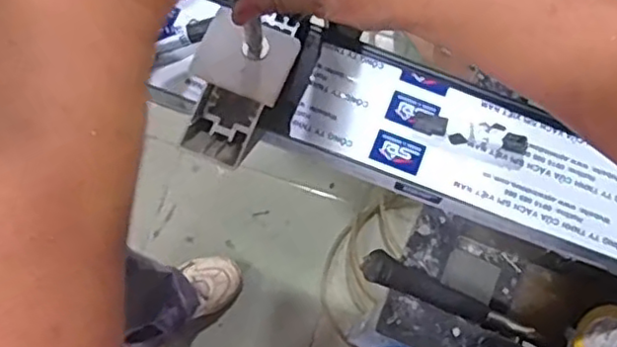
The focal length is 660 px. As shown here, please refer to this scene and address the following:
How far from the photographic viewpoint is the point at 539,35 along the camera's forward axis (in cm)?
34.7

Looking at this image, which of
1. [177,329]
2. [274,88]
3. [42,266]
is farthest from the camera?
[177,329]

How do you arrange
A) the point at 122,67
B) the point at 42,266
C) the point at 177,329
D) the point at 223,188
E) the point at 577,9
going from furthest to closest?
the point at 223,188, the point at 177,329, the point at 577,9, the point at 122,67, the point at 42,266

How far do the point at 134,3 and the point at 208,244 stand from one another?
1226 mm

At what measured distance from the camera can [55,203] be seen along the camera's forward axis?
0.219 meters

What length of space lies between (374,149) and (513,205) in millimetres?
131

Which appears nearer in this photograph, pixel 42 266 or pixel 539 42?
pixel 42 266

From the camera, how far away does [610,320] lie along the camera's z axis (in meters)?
0.589

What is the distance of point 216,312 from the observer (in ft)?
4.461

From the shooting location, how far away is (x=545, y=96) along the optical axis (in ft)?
1.162

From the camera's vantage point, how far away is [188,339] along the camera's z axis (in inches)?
52.46

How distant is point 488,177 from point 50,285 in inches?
16.89

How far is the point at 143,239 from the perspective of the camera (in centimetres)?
142.1

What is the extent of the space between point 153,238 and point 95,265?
48.56 inches

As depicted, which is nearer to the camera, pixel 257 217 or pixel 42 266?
pixel 42 266

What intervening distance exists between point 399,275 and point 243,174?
926 mm

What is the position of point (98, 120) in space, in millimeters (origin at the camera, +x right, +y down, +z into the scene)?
(-74, -19, 237)

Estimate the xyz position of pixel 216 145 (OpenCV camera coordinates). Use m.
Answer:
(-0.075, -0.023, 0.548)

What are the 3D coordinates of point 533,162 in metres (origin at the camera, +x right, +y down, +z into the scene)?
(0.200, -0.010, 0.568)

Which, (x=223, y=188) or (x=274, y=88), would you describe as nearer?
(x=274, y=88)

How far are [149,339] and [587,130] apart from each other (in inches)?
41.61

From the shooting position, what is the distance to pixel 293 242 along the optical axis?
1.457 m

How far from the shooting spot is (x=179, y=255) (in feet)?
4.723
